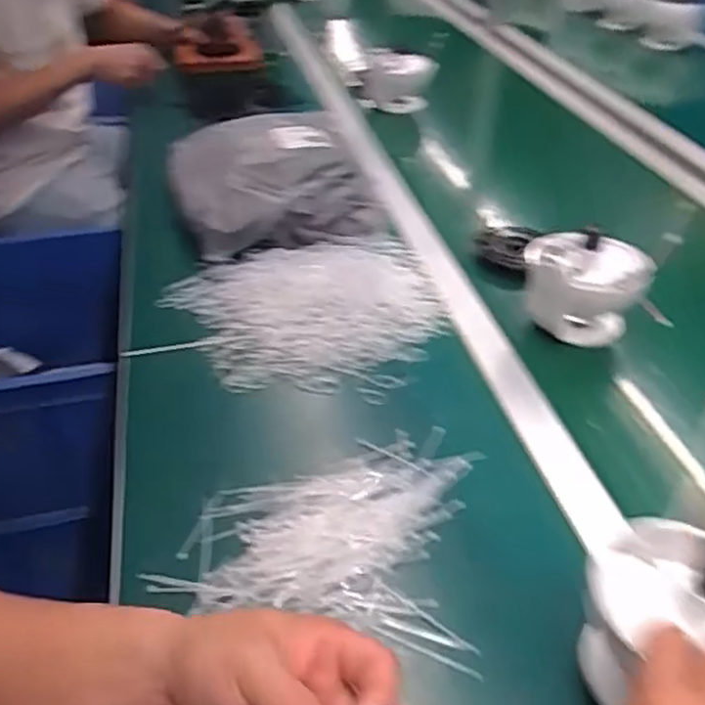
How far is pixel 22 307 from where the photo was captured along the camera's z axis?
1.326m

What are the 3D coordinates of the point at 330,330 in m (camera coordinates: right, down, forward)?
(-0.023, -0.022, 0.731)

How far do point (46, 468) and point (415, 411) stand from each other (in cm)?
64.5

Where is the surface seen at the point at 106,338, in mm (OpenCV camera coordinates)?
(-450, -25, 1293)

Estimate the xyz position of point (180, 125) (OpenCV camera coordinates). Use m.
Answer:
(-0.320, -0.422, 1.299)

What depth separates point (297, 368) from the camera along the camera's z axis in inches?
27.42

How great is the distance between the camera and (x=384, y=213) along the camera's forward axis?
0.904m

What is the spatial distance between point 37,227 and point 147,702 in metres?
1.116

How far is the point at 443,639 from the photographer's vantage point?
484 mm

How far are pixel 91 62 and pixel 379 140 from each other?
0.544 meters

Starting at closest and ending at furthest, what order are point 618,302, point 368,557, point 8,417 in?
point 368,557
point 618,302
point 8,417

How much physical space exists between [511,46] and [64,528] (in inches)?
53.94

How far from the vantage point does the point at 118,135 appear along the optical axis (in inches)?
56.71

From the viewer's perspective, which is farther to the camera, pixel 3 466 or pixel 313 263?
pixel 3 466

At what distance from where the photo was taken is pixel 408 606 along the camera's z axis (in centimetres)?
49.8

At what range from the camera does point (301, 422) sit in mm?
635

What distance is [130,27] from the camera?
4.570 ft

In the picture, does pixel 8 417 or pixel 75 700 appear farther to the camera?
pixel 8 417

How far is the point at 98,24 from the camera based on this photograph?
4.432 ft

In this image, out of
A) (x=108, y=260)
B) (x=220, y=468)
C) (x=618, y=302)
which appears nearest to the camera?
(x=220, y=468)

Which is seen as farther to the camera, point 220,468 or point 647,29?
point 647,29

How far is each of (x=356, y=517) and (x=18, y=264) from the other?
100.7 centimetres

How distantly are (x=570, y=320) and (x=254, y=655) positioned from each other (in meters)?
0.517
